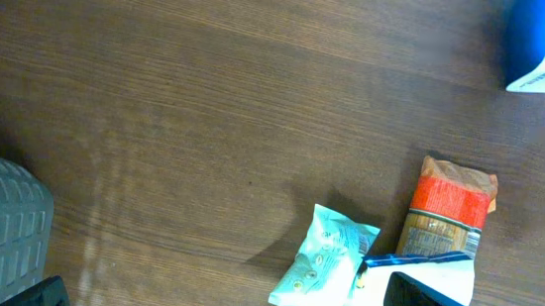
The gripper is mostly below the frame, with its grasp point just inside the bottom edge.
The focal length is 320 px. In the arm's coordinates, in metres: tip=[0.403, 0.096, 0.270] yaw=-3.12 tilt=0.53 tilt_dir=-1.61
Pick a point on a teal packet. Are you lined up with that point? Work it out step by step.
Teal packet: at (322, 267)
Going straight down, the gripper lands at: (219, 225)
Offset right in the picture ≈ 0.110 m
Offset up in the picture ≈ -0.041 m
Picture right, in the arm's axes = (cos(yaw), sin(yaw)) = (cos(-3.12), sin(-3.12)) = (-1.000, -0.022)
Picture up, in the arm's axes = (-sin(yaw), cos(yaw)) = (0.022, -1.000)
Move = offset right * picture right + offset up * picture up = 0.110 * (-1.000, -0.022) + (-0.041) * (0.022, -1.000) = (-0.111, 0.039) m
New position = tip + move = (0.403, 0.096) + (-0.111, 0.039) = (0.292, 0.135) m
Distance to move = sqrt((-0.111)^2 + 0.039^2) = 0.118 m
Lined up (within 0.02 m)? 0.118 >= 0.02, so no
